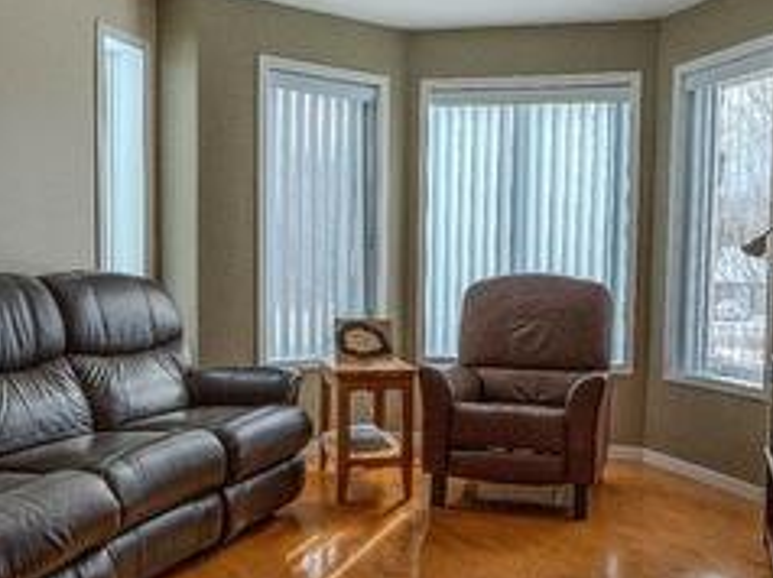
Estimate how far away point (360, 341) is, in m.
4.520
